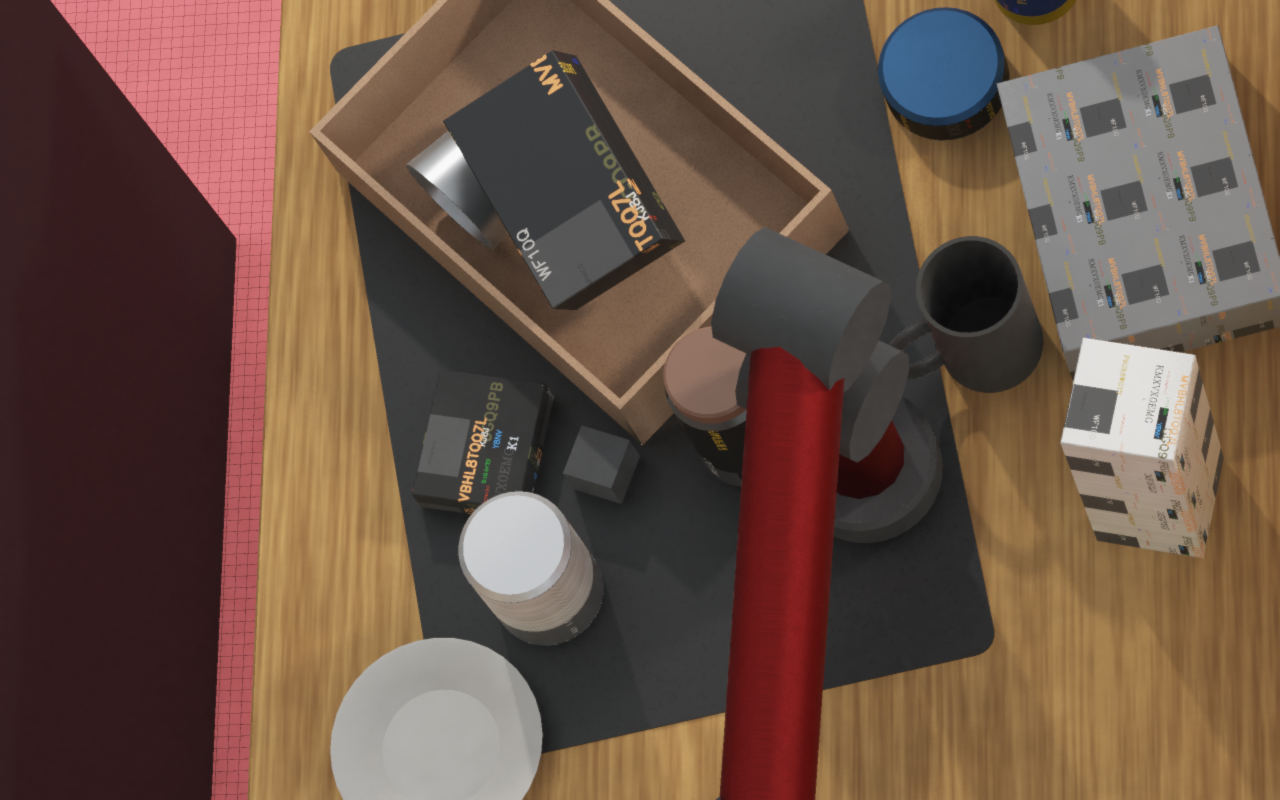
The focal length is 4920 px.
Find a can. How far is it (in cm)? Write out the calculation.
Pixel: (943, 73)
Endpoints: (919, 12), (968, 134)
Size in the image = √((968 - 919)² + (134 - 12)²) = 131 px
Real size ≈ 8.9 cm
Depth = focal length · real size / size in the image = 4920 · 8.9 / 131 = 334.3 cm
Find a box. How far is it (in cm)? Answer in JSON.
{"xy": [1143, 447], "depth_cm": 297.9}
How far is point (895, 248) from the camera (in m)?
3.272
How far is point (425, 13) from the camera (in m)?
3.311
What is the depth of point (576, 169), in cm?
319.8
